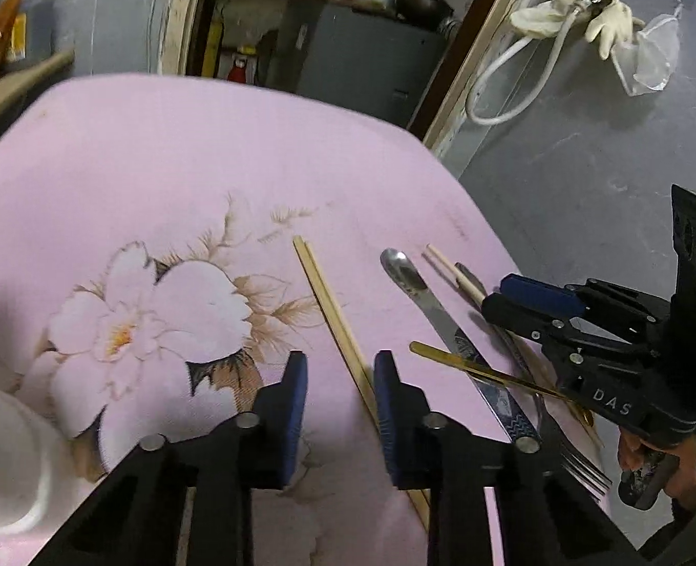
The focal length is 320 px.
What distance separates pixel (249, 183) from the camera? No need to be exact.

19 centimeters

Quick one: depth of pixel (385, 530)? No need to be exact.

10 centimeters

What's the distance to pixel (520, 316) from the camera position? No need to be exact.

16 centimeters

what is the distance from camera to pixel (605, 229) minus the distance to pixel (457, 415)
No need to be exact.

35 centimeters

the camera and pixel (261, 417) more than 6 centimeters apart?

Yes

